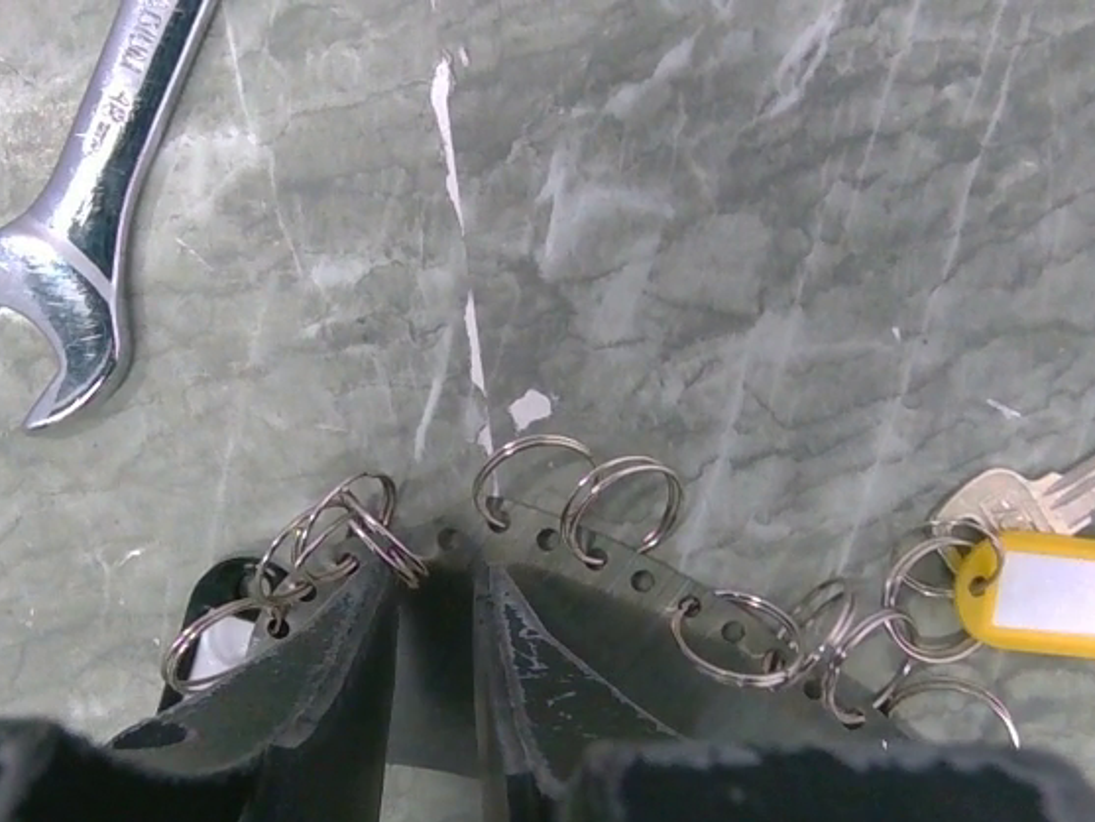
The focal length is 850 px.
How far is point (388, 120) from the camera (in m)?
0.151
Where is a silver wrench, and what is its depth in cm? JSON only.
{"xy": [40, 270], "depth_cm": 15.3}
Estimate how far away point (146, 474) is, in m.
0.161
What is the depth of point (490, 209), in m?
0.152
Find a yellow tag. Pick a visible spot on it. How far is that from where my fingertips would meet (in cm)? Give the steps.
Where the fingertips would meet: at (434, 577), depth ≈ 14.9 cm
Yellow tag: at (1088, 598), depth ≈ 15.3 cm
Ahead = object depth − fingertip depth = 15.3 − 14.9 = 0.4 cm
Right of the fingertips ≈ 11.9 cm
Down from the fingertips ≈ 0.5 cm
Distance = √(ahead² + right² + down²) = √(0.4² + 11.9² + 0.5²) = 11.9 cm
